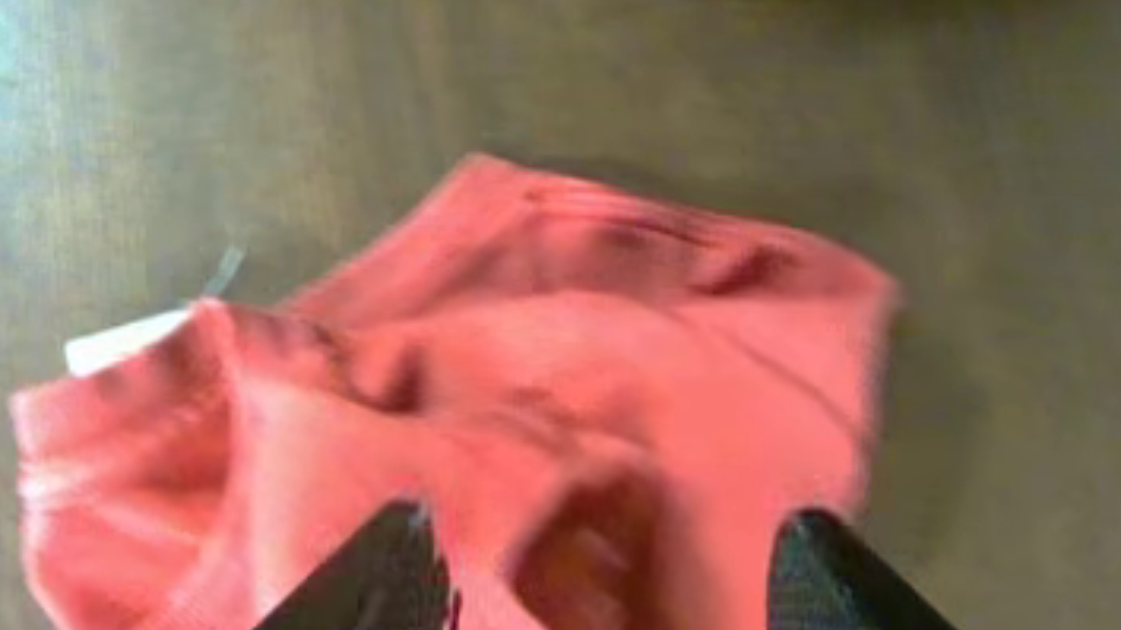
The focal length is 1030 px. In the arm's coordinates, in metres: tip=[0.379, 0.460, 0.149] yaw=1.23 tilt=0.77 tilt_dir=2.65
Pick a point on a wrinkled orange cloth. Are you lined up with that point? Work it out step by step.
Wrinkled orange cloth: at (581, 368)
Where the gripper would land if lowered straight down: (524, 546)
Error right in the picture ≈ 0.011 m
Error up in the picture ≈ 0.035 m
Picture right, in the arm's axes = (cos(yaw), sin(yaw)) = (cos(1.23), sin(1.23)) = (0.334, 0.942)
Picture up, in the arm's axes = (-sin(yaw), cos(yaw)) = (-0.942, 0.334)
Move = error right * picture right + error up * picture up = 0.011 * (0.334, 0.942) + 0.035 * (-0.942, 0.334) = (-0.029, 0.022) m
New position = tip + move = (0.379, 0.460) + (-0.029, 0.022) = (0.350, 0.482) m
Distance to move = sqrt((-0.029)^2 + 0.022^2) = 0.036 m
Lined up (within 0.02 m)? 0.036 >= 0.02, so no
